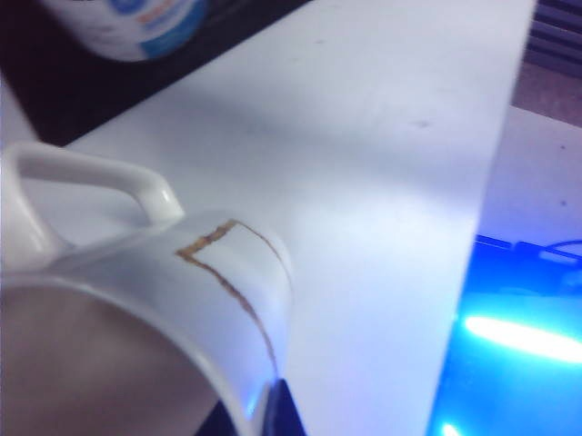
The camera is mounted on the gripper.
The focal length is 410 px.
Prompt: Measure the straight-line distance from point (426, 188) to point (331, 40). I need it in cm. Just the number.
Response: 10.2

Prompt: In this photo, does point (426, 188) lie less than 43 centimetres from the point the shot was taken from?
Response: yes

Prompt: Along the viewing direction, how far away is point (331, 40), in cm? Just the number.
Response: 24.1

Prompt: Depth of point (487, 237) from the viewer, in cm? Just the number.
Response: 96.3

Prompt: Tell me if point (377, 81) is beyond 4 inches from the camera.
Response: yes

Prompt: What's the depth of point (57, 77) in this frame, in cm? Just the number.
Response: 23.2

